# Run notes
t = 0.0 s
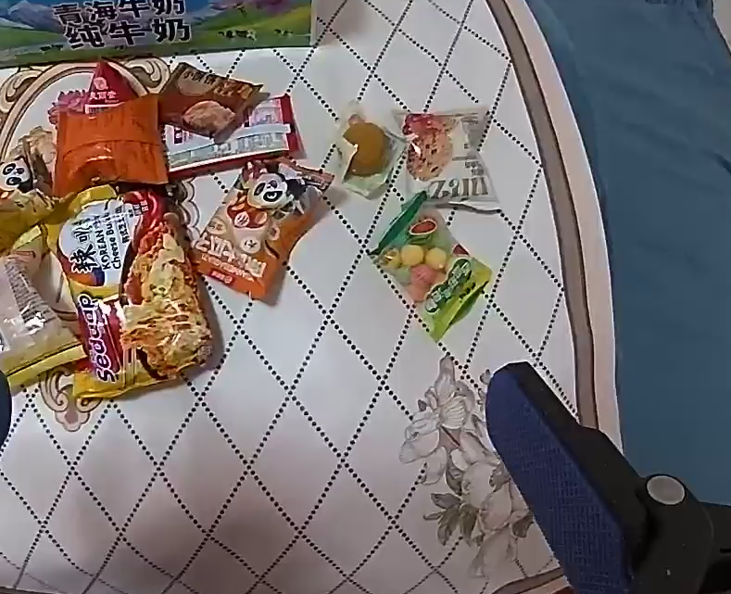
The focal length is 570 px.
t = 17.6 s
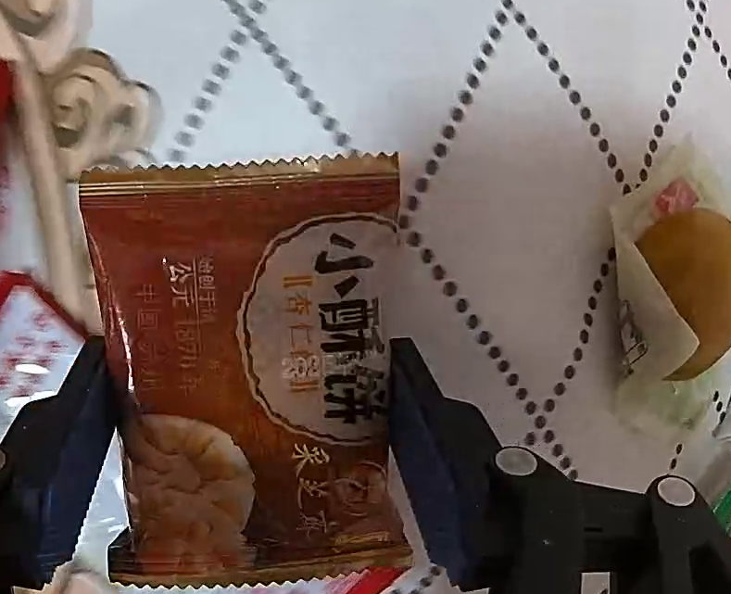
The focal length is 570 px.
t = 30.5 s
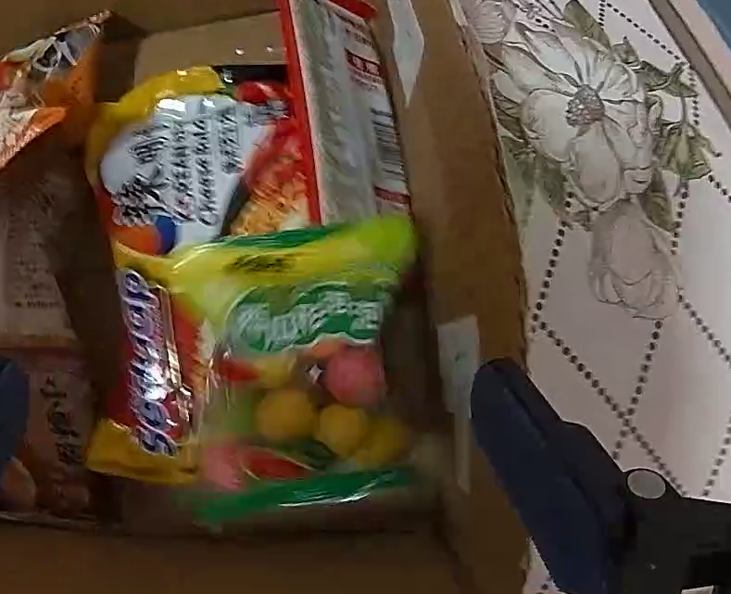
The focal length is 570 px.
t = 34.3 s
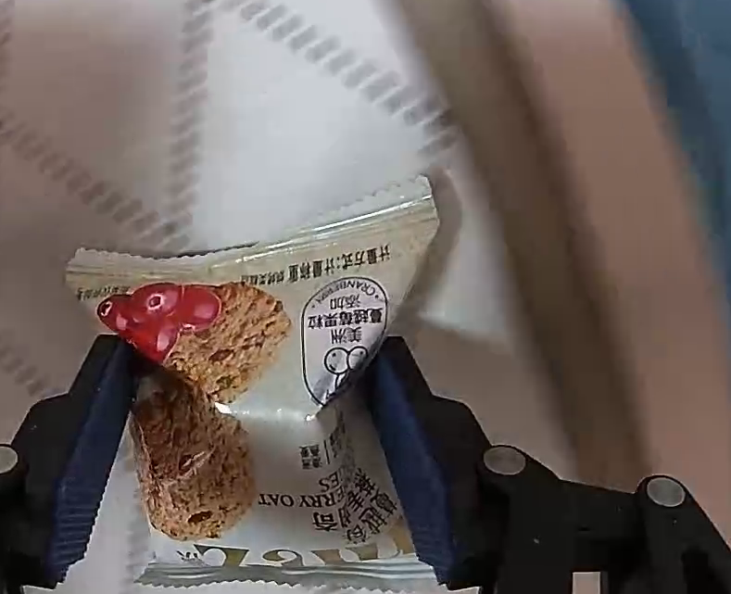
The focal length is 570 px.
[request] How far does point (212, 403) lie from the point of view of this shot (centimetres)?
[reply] 9.8 centimetres
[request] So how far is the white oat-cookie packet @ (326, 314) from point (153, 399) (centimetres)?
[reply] 3.9 centimetres
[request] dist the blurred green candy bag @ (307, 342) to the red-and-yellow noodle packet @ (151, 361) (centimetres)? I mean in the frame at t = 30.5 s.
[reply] 5.3 centimetres
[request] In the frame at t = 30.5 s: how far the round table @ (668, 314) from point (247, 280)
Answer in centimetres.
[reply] 17.9 centimetres
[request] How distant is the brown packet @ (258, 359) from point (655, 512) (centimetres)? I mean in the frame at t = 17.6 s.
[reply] 7.1 centimetres
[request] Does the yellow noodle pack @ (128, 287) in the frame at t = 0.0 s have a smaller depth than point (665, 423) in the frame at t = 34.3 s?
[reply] No
